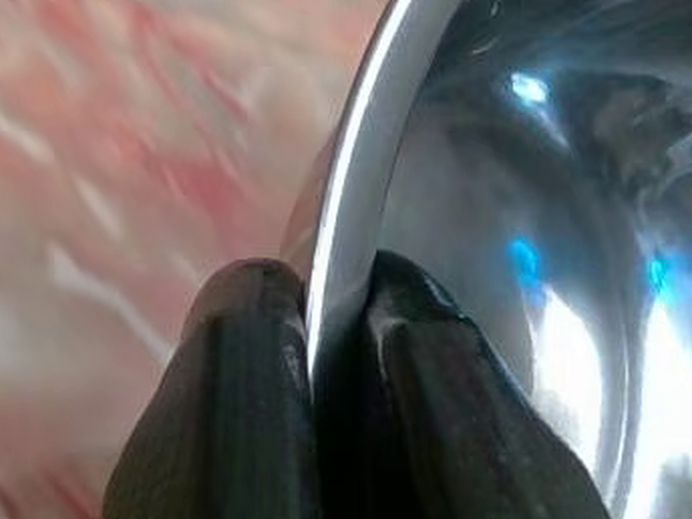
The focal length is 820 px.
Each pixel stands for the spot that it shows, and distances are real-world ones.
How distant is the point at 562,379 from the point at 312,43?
0.749ft

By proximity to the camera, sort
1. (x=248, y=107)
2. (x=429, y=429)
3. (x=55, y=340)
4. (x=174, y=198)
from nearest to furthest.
(x=429, y=429) < (x=55, y=340) < (x=174, y=198) < (x=248, y=107)

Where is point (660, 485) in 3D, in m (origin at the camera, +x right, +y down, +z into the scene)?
(0.069, 0.050, 0.192)

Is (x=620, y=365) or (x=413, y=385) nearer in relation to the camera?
(x=413, y=385)

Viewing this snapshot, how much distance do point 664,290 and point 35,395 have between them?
0.500 feet

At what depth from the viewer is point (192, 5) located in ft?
1.068

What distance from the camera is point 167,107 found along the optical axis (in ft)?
0.933

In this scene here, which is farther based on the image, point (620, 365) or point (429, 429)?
point (620, 365)

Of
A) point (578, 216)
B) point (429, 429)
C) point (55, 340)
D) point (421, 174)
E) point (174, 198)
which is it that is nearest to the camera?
point (429, 429)

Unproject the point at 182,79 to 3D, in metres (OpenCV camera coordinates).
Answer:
(-0.061, -0.067, 0.297)

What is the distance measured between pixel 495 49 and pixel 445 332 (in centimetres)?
8.7

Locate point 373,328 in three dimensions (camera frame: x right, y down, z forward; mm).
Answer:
(2, 7, 77)

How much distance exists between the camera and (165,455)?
6.2 centimetres

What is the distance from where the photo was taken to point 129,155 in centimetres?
26.1

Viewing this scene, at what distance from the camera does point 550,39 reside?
0.152m

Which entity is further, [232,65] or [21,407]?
[232,65]

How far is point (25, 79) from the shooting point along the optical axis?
252mm

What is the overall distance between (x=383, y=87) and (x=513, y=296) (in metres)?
0.092

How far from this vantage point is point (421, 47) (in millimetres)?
88

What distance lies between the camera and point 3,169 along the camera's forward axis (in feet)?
0.752

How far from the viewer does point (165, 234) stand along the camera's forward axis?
0.253m

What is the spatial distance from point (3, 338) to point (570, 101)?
0.147 metres
